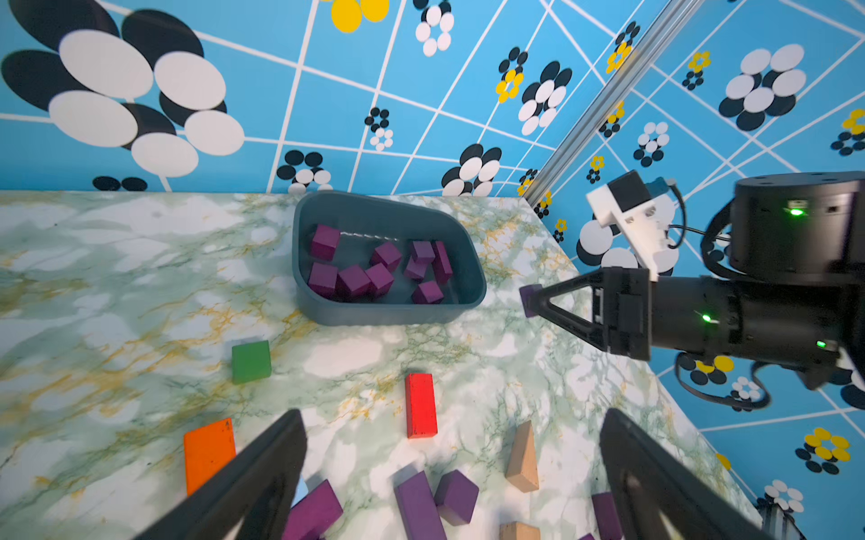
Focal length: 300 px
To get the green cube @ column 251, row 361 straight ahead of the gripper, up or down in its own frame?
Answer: down
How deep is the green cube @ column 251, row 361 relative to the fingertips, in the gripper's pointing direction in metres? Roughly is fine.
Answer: 0.15 m
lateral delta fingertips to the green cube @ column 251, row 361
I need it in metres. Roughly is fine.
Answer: left: 0.18 m
